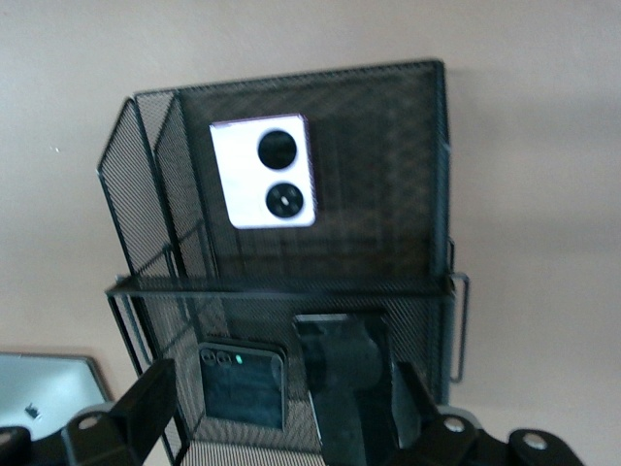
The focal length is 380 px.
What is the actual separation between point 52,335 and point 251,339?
41.4 cm

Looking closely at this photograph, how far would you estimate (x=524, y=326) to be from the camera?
0.389 m

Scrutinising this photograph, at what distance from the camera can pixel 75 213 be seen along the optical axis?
0.449 metres

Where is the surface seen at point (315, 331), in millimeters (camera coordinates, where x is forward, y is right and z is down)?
(277, 2, 71)

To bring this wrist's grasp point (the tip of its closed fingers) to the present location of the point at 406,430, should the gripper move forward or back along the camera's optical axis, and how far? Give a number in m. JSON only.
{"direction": "back", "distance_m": 0.037}

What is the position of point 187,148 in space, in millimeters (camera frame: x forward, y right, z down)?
(382, -128, -88)

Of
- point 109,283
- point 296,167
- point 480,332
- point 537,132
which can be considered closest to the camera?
point 296,167

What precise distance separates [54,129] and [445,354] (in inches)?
17.82

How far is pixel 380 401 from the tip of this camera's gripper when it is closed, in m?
0.154

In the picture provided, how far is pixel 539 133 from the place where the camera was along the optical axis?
31.8 centimetres

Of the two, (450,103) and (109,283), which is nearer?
(450,103)

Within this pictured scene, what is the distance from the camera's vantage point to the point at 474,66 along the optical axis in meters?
0.309

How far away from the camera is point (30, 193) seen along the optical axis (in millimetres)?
452

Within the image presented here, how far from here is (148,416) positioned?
12.4 cm

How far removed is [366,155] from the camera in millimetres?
354

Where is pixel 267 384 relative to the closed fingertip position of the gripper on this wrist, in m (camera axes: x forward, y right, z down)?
(0.138, -0.026, 0.062)

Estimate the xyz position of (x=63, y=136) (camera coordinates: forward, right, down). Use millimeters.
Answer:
(411, -276, -109)

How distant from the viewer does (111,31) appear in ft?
1.170

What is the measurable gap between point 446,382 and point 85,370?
0.520 meters

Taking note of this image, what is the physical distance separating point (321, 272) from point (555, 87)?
27.1cm

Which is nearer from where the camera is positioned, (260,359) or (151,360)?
(260,359)

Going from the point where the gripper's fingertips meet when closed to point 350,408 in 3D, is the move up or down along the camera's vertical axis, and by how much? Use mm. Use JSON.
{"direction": "down", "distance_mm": 78}

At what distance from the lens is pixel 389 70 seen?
0.319 metres

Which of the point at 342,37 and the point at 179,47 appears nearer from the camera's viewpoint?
the point at 342,37

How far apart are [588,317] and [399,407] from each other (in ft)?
1.116

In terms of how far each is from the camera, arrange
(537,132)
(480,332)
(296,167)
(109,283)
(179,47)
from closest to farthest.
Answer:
(296,167) → (537,132) → (179,47) → (480,332) → (109,283)

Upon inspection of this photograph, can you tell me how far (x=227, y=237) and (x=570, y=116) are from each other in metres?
0.344
